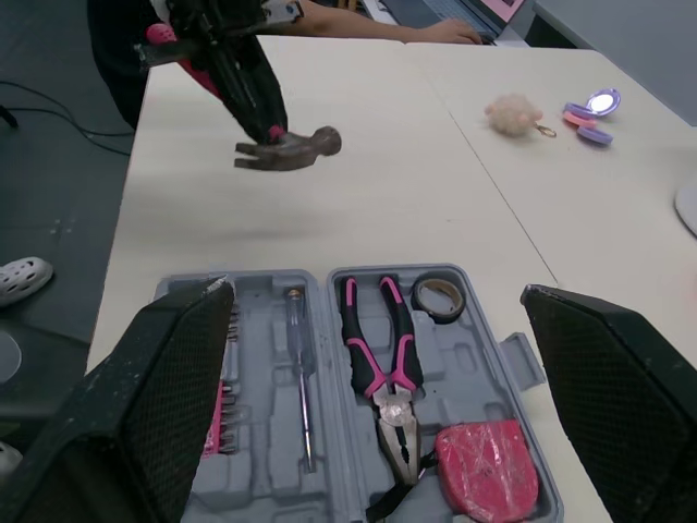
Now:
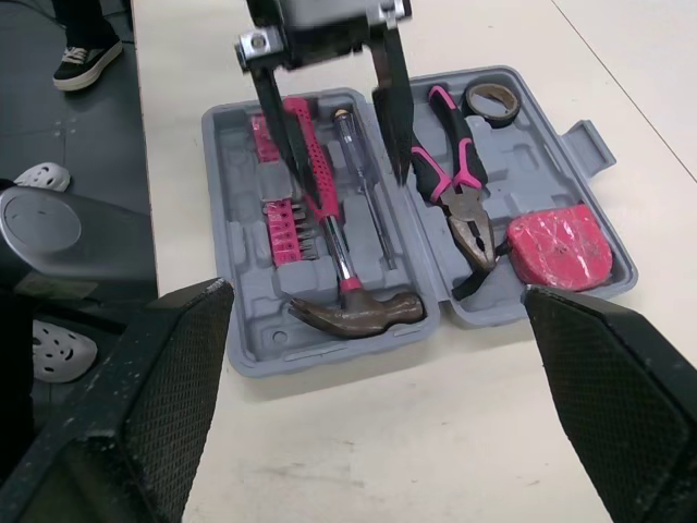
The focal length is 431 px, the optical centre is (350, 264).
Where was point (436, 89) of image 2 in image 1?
[386, 281]
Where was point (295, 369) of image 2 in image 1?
out of view
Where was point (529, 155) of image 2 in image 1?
[469, 354]
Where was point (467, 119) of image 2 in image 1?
[412, 314]
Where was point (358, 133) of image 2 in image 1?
[305, 317]
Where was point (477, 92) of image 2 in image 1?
[426, 285]
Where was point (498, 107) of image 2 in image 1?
[444, 303]
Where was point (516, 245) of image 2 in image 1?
[442, 460]
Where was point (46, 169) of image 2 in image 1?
[30, 263]
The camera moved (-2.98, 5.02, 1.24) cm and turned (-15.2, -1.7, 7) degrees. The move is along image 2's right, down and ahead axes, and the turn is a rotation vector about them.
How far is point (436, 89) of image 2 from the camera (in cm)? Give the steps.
Same point in image 1: (386, 281)
Lens distortion: small
Corrected for the turn = (386, 281) rotated by (15.2, 1.7, -7) degrees = (395, 160)
Shift in y = 160 - 89 = 71 px
Pixels from centre = 160 - 264 = -104 px
Depth = (focal length · move down - pixels from centre · move ahead) / shift = (431 · 5.02 - (-104) · 1.24) / 71 = (2163.62 - (-128.96)) / 71 = 2292.58 / 71 = 32.3 cm
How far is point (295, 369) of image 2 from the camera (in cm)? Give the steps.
Same point in image 1: out of view, so can't triangulate
Depth ≈ 23.1 cm
